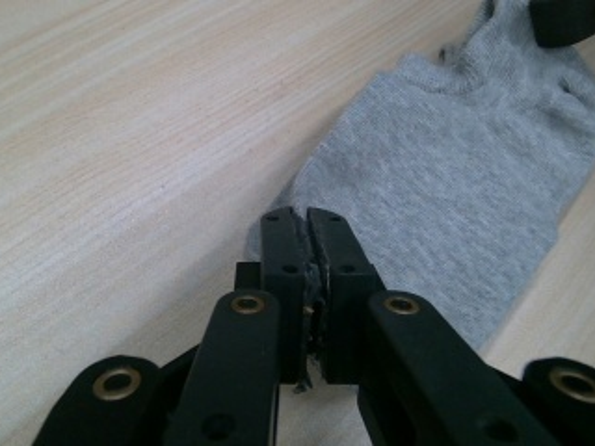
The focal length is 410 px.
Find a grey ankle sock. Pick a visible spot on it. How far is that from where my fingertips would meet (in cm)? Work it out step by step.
Where the fingertips would meet: pixel (300, 250), depth: about 11.4 cm
Grey ankle sock: pixel (450, 162), depth: about 13.4 cm
Forward = object depth - fingertip depth = 13.4 - 11.4 = 2.0 cm
Right of the fingertips: about 5.2 cm
Down from the fingertips: about -2.8 cm
Total distance = sqrt(forward^2 + right^2 + down^2) = sqrt(2.0^2 + 5.2^2 + (-2.8)^2) = 6.2 cm
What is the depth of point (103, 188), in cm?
13.2
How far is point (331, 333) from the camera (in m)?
0.077
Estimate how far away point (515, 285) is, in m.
0.114
